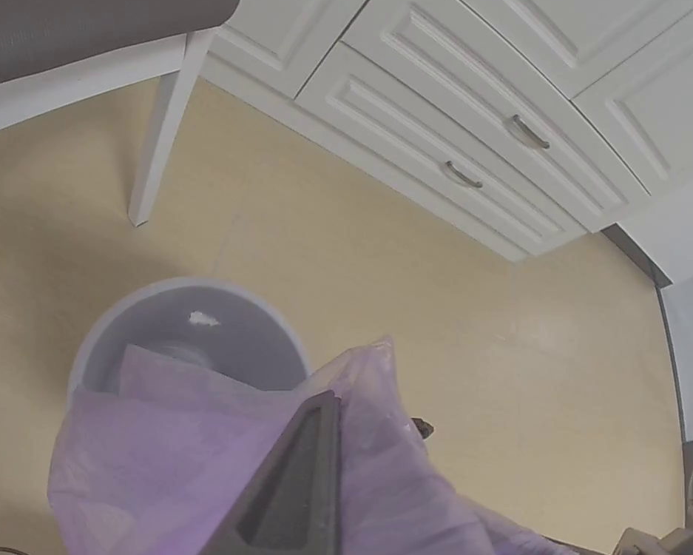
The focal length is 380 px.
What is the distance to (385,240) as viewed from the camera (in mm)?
850

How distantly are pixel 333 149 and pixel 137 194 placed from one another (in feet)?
1.54

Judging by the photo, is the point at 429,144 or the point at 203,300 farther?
the point at 429,144

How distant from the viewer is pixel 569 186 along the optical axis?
2.559 feet

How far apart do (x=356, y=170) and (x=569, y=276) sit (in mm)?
965

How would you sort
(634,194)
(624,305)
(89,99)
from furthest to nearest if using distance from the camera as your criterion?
(624,305) → (634,194) → (89,99)

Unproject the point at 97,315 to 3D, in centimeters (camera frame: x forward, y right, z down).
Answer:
(49.0, -35.0, 6.5)

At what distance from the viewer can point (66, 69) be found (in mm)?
189

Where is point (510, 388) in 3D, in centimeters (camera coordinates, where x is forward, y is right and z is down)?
(93.0, 41.0, 29.0)

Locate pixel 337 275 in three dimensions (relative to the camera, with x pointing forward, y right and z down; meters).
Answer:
(0.746, -0.017, -0.003)

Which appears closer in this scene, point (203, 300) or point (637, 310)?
point (203, 300)

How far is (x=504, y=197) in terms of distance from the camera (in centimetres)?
85.6

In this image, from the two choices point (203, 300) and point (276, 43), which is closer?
point (203, 300)

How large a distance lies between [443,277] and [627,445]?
108.8 centimetres

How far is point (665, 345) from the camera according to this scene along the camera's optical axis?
1831 millimetres

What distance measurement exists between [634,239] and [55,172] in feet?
7.61

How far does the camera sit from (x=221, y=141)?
69.1cm

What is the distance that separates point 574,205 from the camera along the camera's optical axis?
827 millimetres

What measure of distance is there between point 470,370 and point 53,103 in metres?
0.89

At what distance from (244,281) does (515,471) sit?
0.76m

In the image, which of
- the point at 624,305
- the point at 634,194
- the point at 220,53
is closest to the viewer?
the point at 220,53

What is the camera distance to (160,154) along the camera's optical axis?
40.6cm

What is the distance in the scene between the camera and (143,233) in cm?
55.9
